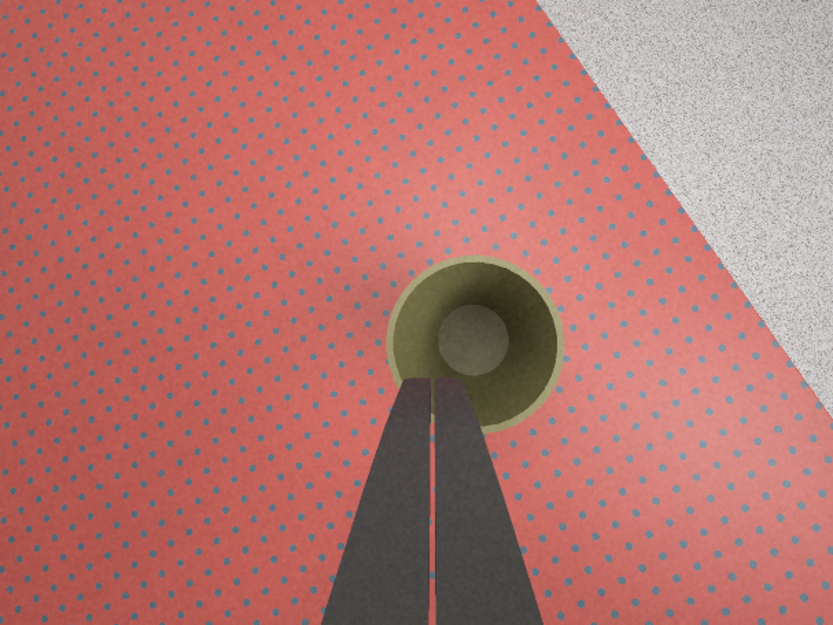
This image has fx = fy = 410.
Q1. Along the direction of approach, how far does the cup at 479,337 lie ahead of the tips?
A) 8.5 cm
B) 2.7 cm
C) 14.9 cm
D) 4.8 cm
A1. C

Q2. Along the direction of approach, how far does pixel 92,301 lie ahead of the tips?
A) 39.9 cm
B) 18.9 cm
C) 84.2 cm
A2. B

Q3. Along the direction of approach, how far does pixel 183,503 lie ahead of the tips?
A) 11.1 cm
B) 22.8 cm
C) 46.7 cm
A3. A

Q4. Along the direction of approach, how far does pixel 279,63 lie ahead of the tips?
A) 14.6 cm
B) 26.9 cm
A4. B

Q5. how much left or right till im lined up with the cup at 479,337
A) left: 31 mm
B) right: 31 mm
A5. B

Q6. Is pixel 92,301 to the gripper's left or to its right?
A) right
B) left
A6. B

